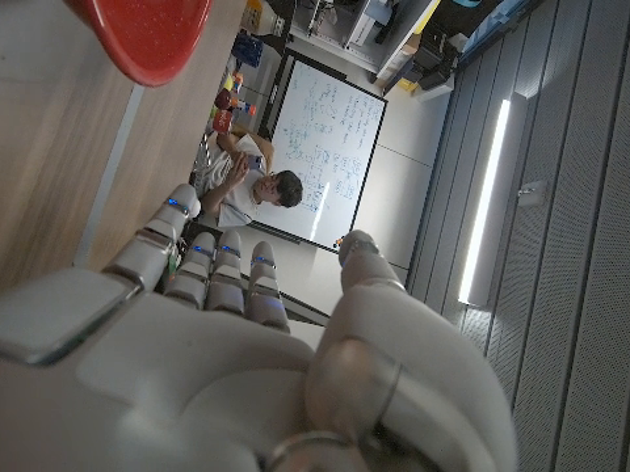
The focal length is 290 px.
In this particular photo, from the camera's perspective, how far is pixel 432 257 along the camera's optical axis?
230.6cm

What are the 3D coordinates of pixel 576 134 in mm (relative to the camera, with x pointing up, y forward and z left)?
(469, 1606, -1297)

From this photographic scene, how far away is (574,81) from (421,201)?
3.595ft

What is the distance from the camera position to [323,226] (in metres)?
2.155

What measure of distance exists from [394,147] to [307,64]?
3.057ft

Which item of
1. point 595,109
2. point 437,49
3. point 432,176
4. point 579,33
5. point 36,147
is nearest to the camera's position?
point 36,147

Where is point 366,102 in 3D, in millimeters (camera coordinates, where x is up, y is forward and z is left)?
(930, 2272, -379)

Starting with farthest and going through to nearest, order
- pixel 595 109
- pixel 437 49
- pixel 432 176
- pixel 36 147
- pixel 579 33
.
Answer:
pixel 432 176 → pixel 437 49 → pixel 579 33 → pixel 595 109 → pixel 36 147

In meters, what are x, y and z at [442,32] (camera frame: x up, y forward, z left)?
(1.401, 2.301, -0.935)

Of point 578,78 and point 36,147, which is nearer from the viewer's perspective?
point 36,147

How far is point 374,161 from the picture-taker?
2479 mm

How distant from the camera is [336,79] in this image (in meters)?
2.211

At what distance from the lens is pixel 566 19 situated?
1896mm

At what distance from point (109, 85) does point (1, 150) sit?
0.092m

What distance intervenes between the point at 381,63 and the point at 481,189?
1174 millimetres

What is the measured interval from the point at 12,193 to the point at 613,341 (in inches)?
67.62

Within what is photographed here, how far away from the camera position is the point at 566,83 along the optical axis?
175.8 centimetres

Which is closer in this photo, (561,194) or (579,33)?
(561,194)

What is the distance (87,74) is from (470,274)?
194.8 centimetres

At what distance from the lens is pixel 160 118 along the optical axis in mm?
297

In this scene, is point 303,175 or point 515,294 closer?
point 515,294

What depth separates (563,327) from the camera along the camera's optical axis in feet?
4.525

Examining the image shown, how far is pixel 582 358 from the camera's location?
1282 millimetres
